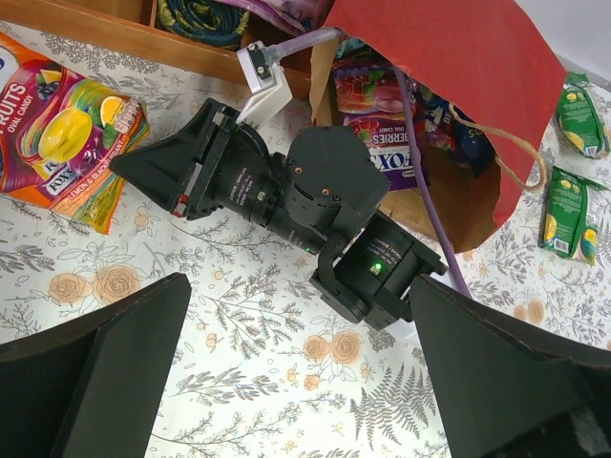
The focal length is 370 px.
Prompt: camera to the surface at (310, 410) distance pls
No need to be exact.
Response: 42 cm.

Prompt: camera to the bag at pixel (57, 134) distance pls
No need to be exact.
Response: 32 cm.

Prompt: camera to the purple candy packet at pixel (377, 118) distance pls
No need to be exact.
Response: 45 cm.

